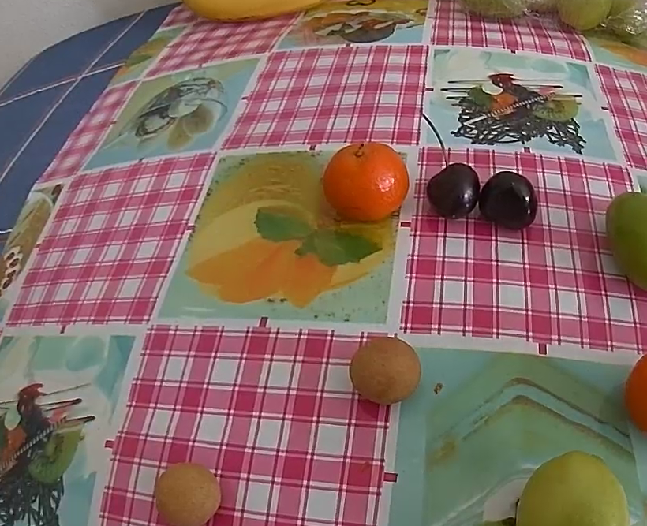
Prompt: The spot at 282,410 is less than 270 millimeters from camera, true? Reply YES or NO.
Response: YES.

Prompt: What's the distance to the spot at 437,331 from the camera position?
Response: 198 millimeters.

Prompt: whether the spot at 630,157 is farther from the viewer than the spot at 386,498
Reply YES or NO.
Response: YES.

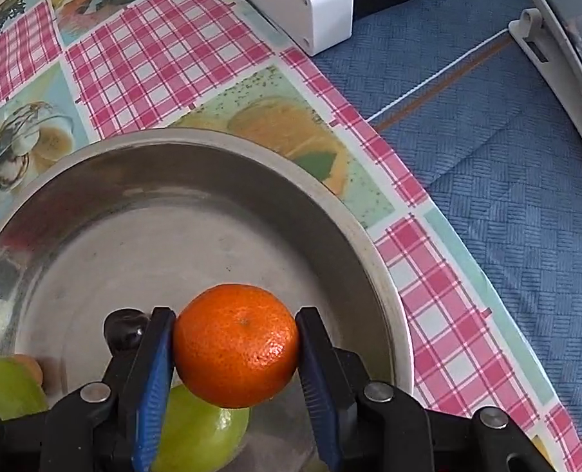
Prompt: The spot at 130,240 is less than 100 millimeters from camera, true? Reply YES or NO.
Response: NO.

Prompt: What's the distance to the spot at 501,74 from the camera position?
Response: 203 millimeters.

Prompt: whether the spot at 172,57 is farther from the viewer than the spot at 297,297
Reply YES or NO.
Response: YES.

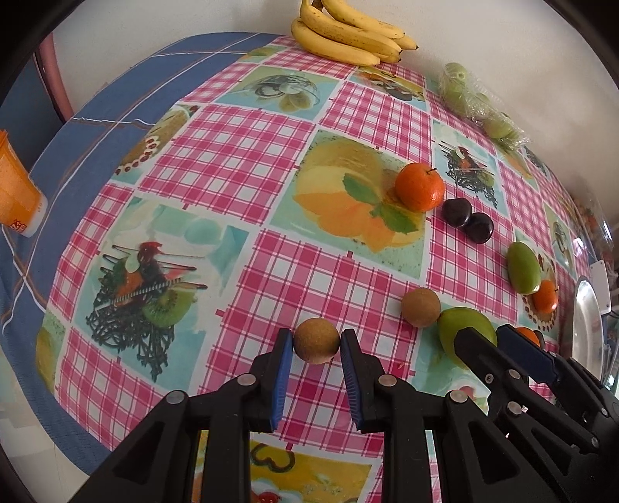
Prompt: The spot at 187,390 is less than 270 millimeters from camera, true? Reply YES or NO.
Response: YES.

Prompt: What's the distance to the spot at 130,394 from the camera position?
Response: 104 millimeters.

